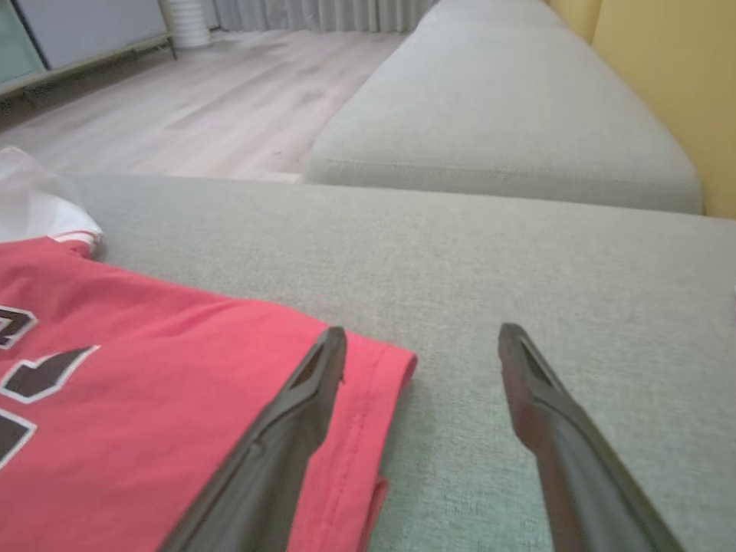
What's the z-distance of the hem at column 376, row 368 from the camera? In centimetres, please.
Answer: It's 16.0 cm away.
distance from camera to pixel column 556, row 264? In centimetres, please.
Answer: Roughly 24.6 cm from the viewpoint.
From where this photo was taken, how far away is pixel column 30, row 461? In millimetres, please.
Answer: That's 151 mm.
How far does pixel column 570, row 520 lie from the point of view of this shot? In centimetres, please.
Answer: It's 5.7 cm away.
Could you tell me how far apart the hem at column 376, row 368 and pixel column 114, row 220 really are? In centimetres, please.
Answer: I get 28.7 cm.
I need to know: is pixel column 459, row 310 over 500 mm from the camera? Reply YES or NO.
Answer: NO
